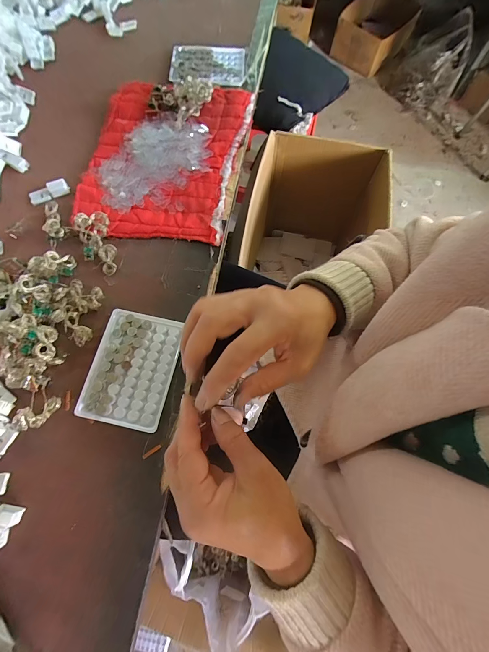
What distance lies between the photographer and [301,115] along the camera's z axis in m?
0.813

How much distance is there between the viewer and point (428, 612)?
0.170 m

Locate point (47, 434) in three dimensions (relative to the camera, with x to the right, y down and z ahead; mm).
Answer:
(-222, 122, 328)

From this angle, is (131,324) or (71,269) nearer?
(131,324)

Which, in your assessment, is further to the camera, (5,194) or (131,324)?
(5,194)

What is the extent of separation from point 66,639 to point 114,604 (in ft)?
0.159

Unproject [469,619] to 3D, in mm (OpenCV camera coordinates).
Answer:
(121, 158, 157)

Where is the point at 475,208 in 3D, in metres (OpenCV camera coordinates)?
(1.080, -0.548, 1.362)

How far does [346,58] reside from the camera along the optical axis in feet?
6.057

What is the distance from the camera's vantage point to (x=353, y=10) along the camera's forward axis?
5.278 ft

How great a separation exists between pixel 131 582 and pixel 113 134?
595mm

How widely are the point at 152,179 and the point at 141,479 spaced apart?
0.404 m

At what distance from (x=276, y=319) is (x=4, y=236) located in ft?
1.396

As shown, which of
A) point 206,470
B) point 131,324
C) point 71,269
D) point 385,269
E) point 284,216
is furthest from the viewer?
point 284,216

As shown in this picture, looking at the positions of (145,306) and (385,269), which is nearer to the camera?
(385,269)

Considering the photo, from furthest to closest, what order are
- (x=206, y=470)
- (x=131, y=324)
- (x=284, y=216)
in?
(x=284, y=216) → (x=131, y=324) → (x=206, y=470)

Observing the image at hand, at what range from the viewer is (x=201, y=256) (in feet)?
1.321

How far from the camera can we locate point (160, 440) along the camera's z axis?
327mm

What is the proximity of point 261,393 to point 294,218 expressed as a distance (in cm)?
97.0

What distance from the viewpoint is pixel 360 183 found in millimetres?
890

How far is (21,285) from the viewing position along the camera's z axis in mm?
330

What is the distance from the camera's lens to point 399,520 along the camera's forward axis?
20.0cm

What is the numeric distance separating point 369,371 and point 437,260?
97mm
